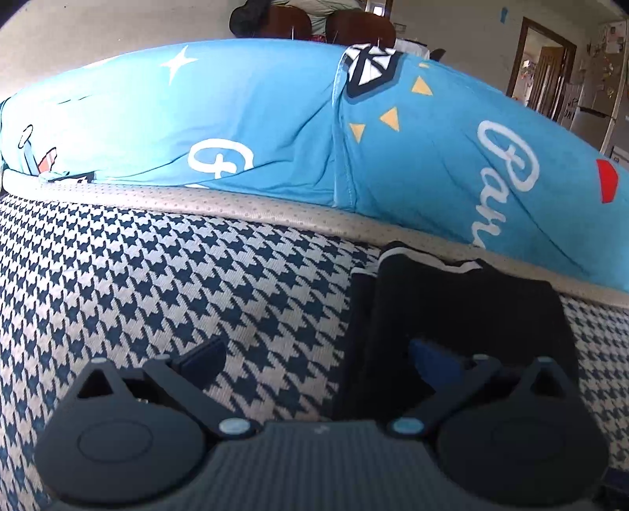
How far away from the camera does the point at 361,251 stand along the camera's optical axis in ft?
0.812

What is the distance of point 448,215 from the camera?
0.265 metres

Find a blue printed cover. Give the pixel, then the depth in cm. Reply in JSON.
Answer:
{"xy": [274, 130], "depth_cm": 25.0}

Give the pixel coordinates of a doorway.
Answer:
(546,66)

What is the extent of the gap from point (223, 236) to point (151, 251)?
2.52 inches

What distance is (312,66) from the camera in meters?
0.224

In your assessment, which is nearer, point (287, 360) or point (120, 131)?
point (287, 360)

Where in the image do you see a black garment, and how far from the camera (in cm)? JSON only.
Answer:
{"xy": [451, 314], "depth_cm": 17.4}

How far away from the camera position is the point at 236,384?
15.0 centimetres

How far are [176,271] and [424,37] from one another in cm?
405.8

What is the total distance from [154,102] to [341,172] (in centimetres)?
22.4

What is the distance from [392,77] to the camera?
22.2 cm

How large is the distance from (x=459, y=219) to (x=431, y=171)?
0.185 ft

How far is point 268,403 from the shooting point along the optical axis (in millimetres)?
145

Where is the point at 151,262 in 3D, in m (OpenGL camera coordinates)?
(-0.136, 0.007, -0.207)

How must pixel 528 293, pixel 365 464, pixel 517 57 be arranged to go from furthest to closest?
1. pixel 517 57
2. pixel 528 293
3. pixel 365 464

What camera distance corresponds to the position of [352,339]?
0.168 meters

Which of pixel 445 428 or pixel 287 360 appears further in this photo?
pixel 287 360

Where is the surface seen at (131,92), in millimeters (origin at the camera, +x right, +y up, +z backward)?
(-221, 208, -240)

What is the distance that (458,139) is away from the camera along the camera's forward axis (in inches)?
9.23
